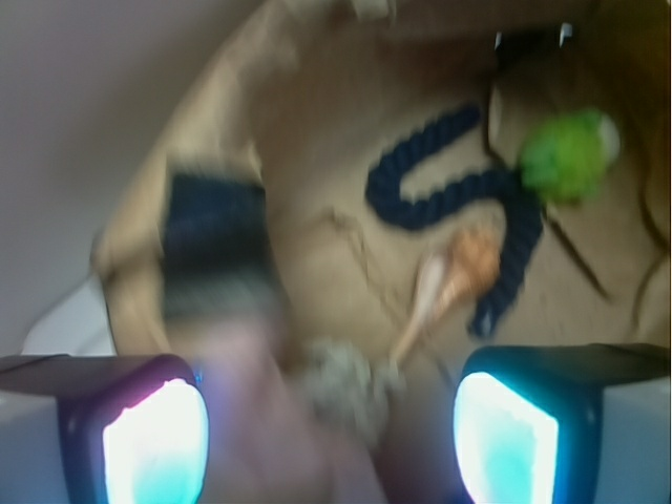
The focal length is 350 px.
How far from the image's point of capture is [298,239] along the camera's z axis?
18.0 centimetres

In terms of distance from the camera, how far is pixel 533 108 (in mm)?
190

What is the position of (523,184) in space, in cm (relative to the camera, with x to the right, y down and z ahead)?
(10.6, -3.8, 17.5)

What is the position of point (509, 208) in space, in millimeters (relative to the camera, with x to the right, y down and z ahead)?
(100, -25, 178)

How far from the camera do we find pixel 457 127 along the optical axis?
0.613 ft

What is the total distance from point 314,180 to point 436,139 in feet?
0.227

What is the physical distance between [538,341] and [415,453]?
83mm

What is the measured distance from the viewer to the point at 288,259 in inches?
6.98

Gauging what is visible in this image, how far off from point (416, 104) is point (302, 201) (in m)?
0.083

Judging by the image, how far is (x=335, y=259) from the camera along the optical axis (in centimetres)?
17.7

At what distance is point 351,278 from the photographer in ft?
0.573

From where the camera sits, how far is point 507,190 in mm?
178

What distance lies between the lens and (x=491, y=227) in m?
0.178

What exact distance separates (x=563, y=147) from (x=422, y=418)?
0.481 ft

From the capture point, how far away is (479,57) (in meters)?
0.185

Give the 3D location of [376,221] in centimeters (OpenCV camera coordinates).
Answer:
(3.0, -1.9, 18.0)

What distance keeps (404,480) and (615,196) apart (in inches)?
7.59

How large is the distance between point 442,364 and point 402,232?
0.068 metres
